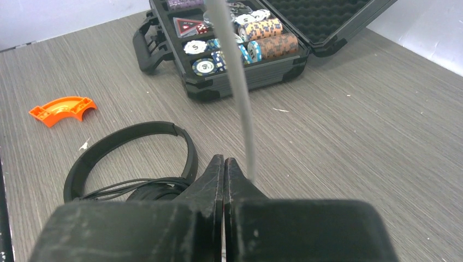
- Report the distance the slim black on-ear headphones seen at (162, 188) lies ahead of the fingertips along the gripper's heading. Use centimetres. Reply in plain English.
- Moving straight along its axis, the tool tip reaches the level of the slim black on-ear headphones seen at (162, 188) after 2.7 cm.
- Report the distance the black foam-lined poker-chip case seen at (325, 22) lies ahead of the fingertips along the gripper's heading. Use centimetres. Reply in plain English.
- Moving straight along its axis, the tool tip reaches the level of the black foam-lined poker-chip case seen at (325, 22) after 32.0 cm.
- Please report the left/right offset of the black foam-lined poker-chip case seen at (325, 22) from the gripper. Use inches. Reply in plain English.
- Relative to the jaws, the side-to-side position of the black foam-lined poker-chip case seen at (325, 22) is 6.7 in to the right.
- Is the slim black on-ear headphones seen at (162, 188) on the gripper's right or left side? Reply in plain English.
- To line up with the slim black on-ear headphones seen at (162, 188), the gripper must shift left.
